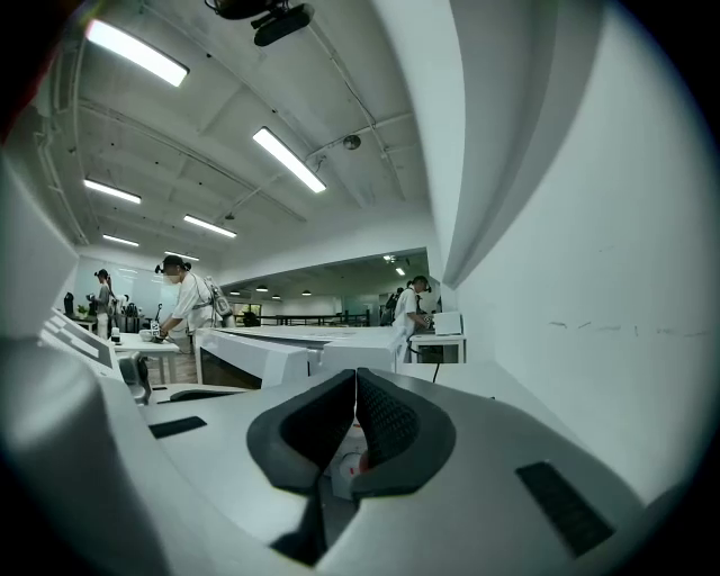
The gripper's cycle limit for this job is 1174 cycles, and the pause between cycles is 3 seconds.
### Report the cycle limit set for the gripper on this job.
The gripper's cycle limit is 1174 cycles.

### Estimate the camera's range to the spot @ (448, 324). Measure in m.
About 1.77m.

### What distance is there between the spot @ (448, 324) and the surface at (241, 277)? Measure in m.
Straight line: 5.70m.

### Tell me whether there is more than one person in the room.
Yes, there is more than one person in the room.

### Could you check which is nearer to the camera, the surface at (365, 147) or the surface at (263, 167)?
That's the surface at (365, 147).

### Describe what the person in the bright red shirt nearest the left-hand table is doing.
That person's shirt is white, not red; they are leaning over the table.

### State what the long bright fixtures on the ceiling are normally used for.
They are normally used to light up a room.

